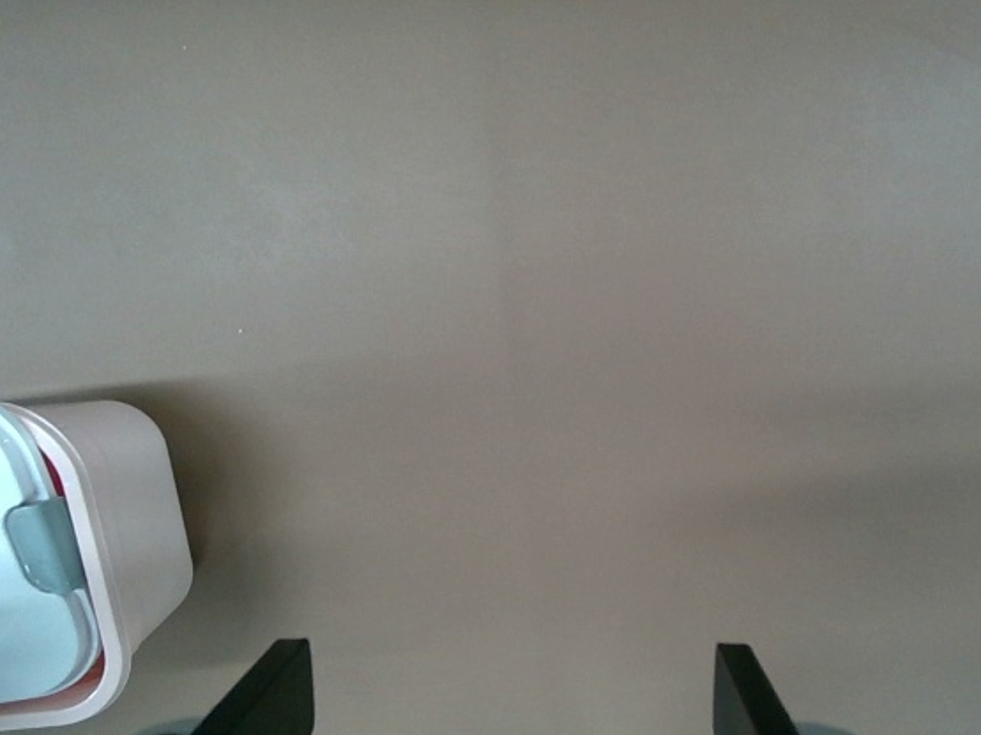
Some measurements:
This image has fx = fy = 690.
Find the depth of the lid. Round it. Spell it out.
Forty-five centimetres.

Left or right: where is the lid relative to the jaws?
Left.

